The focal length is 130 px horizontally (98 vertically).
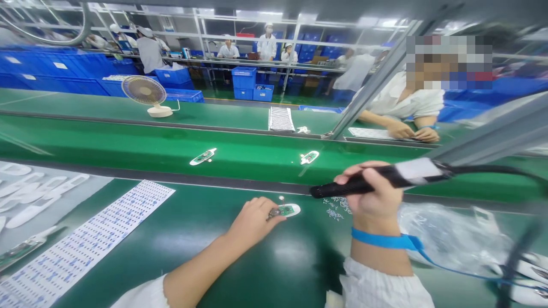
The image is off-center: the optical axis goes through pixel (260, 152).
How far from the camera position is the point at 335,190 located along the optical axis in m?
0.26

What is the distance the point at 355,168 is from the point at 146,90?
878 mm

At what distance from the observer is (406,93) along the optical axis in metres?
0.74

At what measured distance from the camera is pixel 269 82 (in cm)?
411.5

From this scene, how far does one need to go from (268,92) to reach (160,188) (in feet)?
10.05

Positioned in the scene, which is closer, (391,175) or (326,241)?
(391,175)

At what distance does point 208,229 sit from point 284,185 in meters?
0.24

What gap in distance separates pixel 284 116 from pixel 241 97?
8.910ft

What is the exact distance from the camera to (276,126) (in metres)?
0.66

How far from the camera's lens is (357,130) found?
0.70 m

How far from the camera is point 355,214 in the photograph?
22.9 centimetres

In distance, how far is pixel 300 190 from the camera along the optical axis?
0.39 meters

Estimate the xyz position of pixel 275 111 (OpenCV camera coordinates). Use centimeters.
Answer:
(9.0, -32.6, 78.5)

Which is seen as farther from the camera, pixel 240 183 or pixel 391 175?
pixel 240 183

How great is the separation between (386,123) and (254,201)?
0.84m

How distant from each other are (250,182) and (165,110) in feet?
2.37

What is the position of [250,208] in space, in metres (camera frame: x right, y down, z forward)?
(-0.022, 0.164, 0.294)

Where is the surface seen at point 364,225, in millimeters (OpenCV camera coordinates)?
(168, 156, 212)

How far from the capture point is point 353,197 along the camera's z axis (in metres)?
0.24

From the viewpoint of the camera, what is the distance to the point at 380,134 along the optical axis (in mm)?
682
